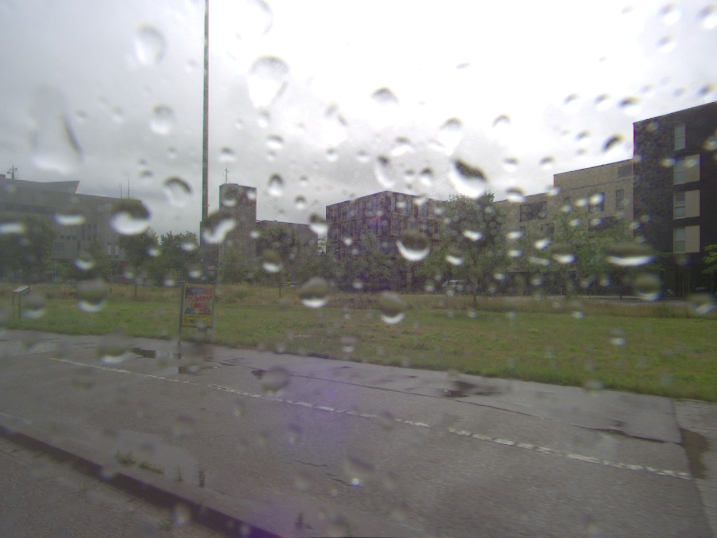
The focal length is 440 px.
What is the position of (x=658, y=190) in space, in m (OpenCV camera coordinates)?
(27.73, -6.96, 41.42)

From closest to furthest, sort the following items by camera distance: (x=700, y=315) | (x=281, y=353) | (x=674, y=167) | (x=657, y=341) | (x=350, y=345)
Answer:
1. (x=281, y=353)
2. (x=350, y=345)
3. (x=657, y=341)
4. (x=700, y=315)
5. (x=674, y=167)

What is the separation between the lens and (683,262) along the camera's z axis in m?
39.6

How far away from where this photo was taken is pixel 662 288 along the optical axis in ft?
134

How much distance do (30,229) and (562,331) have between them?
39662 mm

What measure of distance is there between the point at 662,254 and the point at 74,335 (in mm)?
39196

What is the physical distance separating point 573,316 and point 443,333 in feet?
30.8

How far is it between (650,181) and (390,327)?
40.3 m

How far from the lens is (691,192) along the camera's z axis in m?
39.4

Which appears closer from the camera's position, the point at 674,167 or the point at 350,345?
the point at 350,345

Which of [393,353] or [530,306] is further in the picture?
[530,306]

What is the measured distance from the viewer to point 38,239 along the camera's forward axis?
35.4 m

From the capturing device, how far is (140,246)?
3044 cm

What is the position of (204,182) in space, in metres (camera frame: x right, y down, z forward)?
(-3.36, -1.80, 9.53)

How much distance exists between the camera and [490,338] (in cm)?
1100

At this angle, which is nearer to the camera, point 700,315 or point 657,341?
point 657,341

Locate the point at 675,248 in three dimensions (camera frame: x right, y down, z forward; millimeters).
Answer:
(28544, -1782, 40343)

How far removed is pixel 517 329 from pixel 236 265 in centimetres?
6166

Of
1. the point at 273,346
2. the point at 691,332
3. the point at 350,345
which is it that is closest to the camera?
the point at 273,346

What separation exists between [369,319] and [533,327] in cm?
554

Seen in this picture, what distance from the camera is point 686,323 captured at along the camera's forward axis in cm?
1524

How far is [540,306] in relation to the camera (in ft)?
65.4

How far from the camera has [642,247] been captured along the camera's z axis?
3908cm
